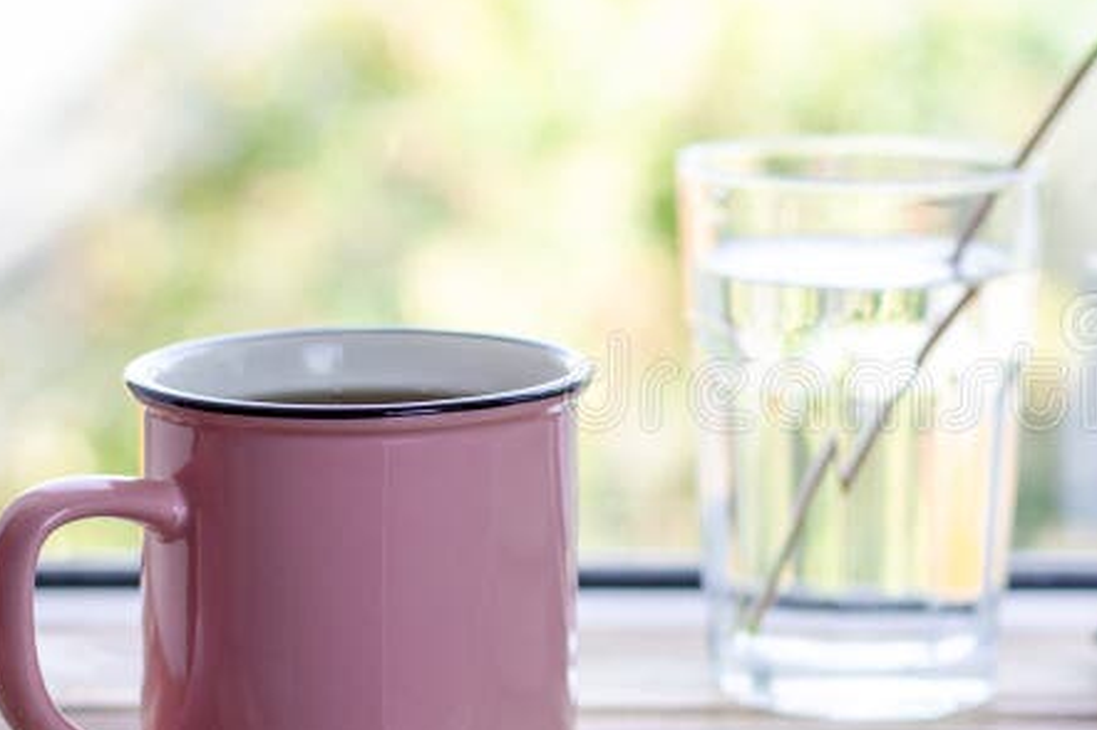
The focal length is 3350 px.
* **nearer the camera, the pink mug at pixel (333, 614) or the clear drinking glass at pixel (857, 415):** the pink mug
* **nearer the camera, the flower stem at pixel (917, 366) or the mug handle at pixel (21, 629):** the mug handle
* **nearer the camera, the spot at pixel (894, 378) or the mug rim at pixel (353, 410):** the mug rim at pixel (353, 410)
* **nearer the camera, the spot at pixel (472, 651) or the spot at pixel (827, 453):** the spot at pixel (472, 651)
